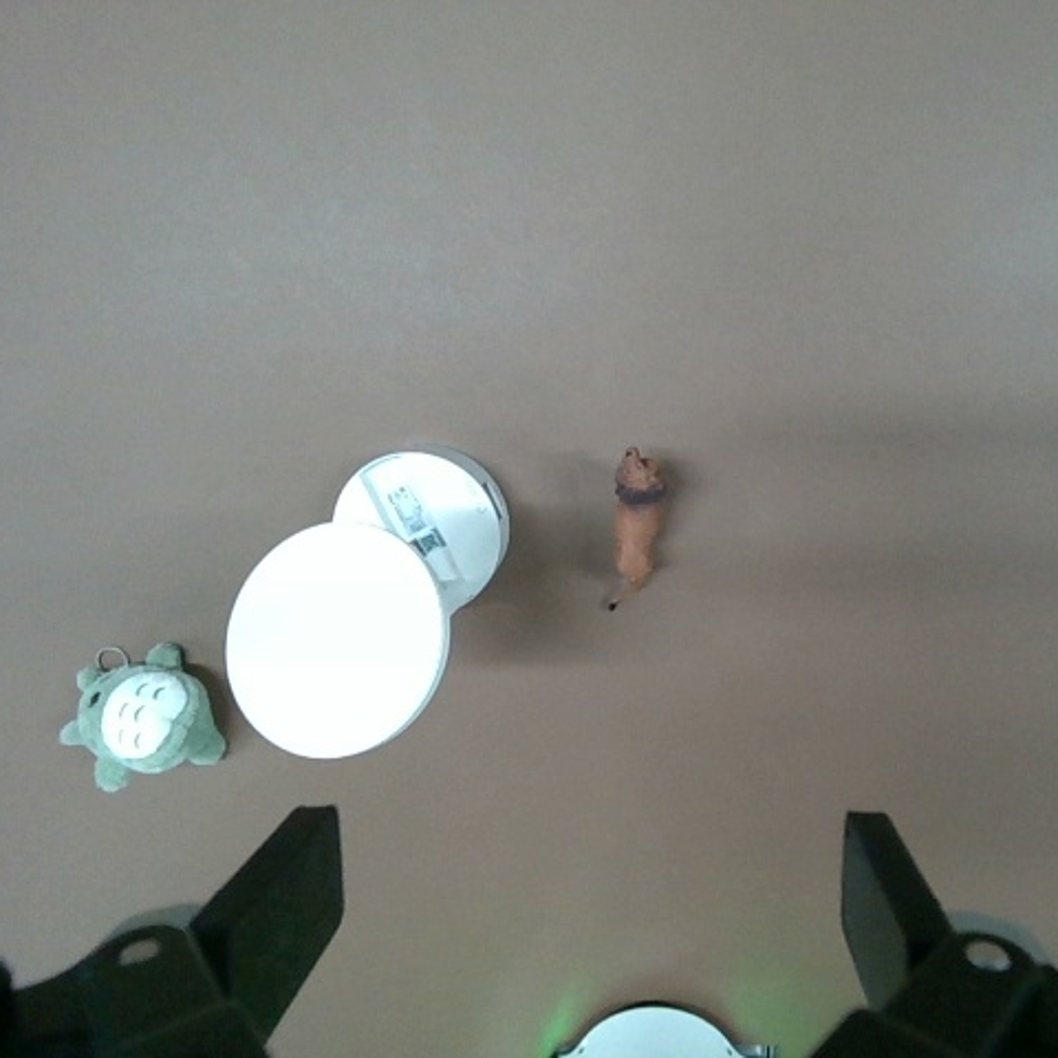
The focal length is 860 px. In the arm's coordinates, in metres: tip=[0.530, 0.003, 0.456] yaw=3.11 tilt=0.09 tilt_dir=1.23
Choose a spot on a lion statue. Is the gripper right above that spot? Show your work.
Lion statue: at (638, 514)
Spot straight below the gripper: (649, 525)
Error right in the image: about -0.007 m
Error up in the image: about 0.009 m
Image right, in the arm's axes = (cos(yaw), sin(yaw)) = (cos(3.11), sin(3.11)) = (-1.000, 0.032)
Image up, in the arm's axes = (-sin(yaw), cos(yaw)) = (-0.032, -1.000)
Move = error right * image right + error up * image up = -0.007 * (-1.000, 0.032) + 0.009 * (-0.032, -1.000) = (0.007, -0.009) m
Target = tip + move = (0.530, 0.003) + (0.007, -0.009) = (0.537, -0.006) m
Distance to move = sqrt(0.007^2 + (-0.009)^2) = 0.011 m
Lined up (within 0.02 m)? 0.011 < 0.02, so yes
